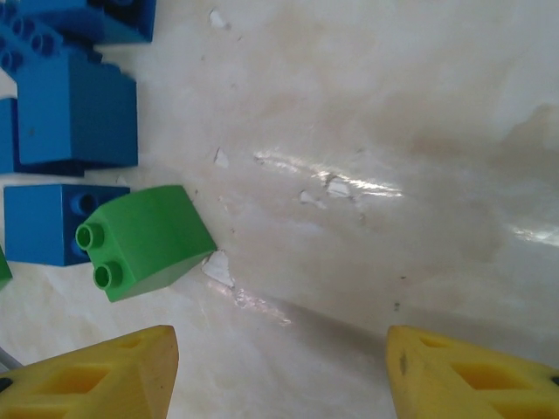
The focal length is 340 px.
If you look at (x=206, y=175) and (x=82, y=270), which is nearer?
(x=206, y=175)

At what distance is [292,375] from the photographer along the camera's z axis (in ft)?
0.407

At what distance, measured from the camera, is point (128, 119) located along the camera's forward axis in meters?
0.148

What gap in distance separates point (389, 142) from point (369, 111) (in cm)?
1.2

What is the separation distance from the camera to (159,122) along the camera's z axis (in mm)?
147

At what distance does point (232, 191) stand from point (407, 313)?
75 mm

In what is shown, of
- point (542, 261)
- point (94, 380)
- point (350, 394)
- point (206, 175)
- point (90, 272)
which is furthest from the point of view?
point (90, 272)

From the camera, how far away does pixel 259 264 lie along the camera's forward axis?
0.128 metres

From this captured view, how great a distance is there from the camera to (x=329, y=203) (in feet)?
0.382

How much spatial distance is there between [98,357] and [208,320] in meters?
0.069

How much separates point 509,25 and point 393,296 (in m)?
0.084

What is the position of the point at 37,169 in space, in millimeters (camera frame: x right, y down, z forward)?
(-105, -19, 147)

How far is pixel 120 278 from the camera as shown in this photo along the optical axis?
0.385ft

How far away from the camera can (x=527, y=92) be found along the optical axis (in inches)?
3.64

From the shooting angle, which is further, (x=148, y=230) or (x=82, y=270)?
(x=82, y=270)

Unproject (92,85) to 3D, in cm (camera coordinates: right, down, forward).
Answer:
(-7.3, -4.9, 13.2)

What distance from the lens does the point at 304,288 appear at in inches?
4.77

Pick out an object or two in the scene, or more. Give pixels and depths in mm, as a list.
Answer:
- green brick (144, 240): 122 mm
